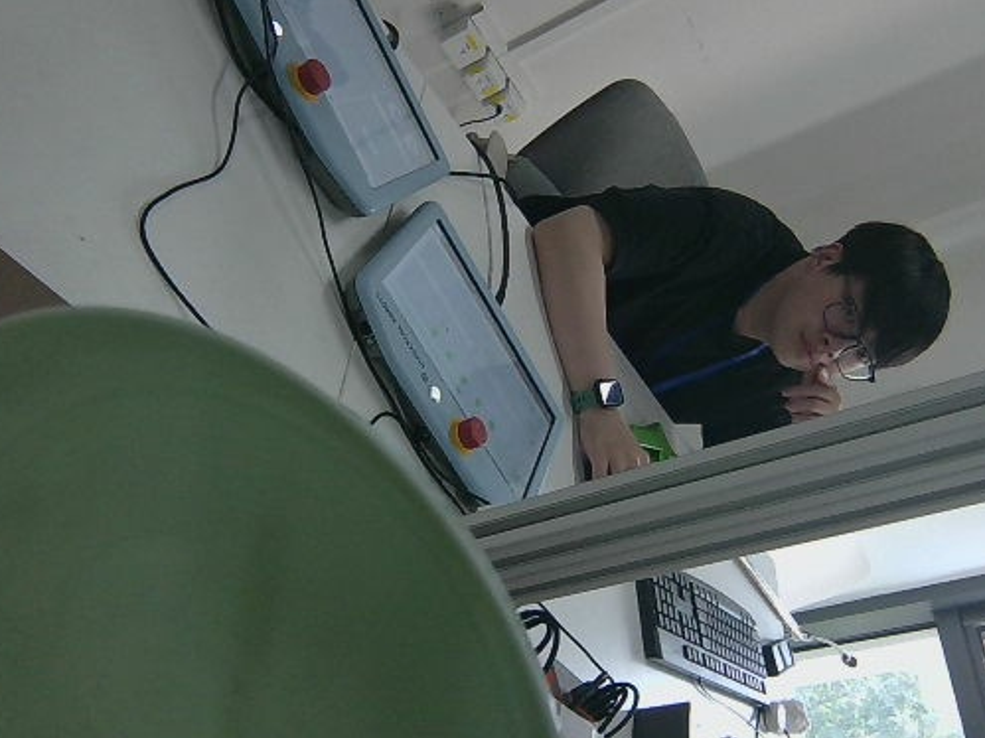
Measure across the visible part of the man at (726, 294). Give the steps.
True span ≈ 50.9 cm
Opposite edges: (555, 339), (926, 243)
Apparent span = √((926 - 555)² + (339 - 243)²) = 383 px
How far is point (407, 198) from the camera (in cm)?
97.1
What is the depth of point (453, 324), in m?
0.920
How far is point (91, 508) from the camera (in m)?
0.219
